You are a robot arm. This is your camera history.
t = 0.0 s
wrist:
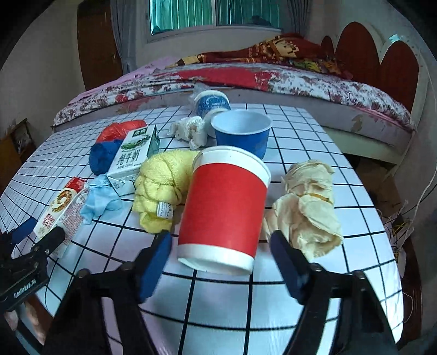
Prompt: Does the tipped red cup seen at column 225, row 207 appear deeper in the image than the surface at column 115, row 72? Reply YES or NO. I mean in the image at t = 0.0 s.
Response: NO

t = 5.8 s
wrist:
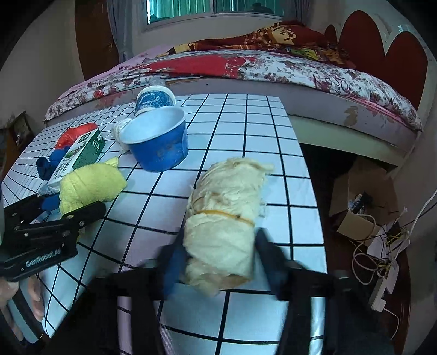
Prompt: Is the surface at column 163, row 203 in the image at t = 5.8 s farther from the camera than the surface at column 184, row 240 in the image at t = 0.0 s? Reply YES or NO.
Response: YES

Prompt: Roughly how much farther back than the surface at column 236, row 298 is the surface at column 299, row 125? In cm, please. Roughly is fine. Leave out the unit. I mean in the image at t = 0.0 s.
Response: 20

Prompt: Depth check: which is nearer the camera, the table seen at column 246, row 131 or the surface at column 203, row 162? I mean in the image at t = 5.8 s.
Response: surface at column 203, row 162

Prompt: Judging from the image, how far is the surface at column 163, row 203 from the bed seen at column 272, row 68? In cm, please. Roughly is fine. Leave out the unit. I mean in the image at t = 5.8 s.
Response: 43

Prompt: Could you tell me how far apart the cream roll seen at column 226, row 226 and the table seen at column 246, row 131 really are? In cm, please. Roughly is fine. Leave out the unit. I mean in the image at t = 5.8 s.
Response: 18

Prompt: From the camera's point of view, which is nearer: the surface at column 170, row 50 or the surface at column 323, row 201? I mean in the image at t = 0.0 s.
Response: surface at column 323, row 201

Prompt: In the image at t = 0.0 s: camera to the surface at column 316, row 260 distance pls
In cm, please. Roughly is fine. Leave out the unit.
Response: 12

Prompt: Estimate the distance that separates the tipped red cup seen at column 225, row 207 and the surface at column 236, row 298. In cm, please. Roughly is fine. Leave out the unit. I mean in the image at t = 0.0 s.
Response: 7

